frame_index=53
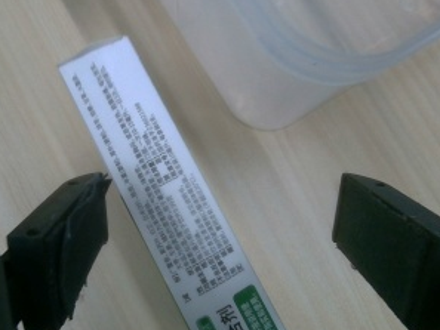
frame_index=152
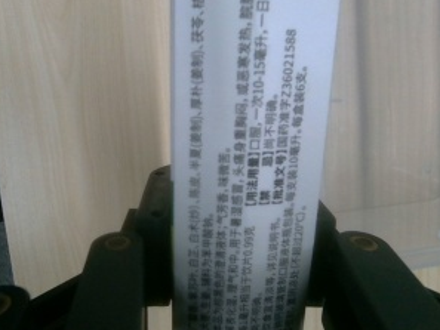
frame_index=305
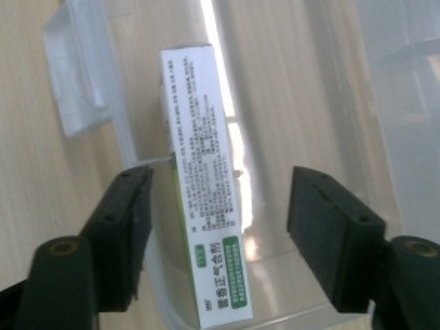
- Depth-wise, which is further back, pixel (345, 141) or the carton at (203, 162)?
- pixel (345, 141)
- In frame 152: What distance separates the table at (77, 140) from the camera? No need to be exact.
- 248 mm
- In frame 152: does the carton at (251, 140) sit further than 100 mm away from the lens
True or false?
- false
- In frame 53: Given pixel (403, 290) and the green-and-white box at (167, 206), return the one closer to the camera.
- pixel (403, 290)
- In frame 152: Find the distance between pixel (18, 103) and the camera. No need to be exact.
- 235 mm
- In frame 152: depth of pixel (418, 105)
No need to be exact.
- 302 mm
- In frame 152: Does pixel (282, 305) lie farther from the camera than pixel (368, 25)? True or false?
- false
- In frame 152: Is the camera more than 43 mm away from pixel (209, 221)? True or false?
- true
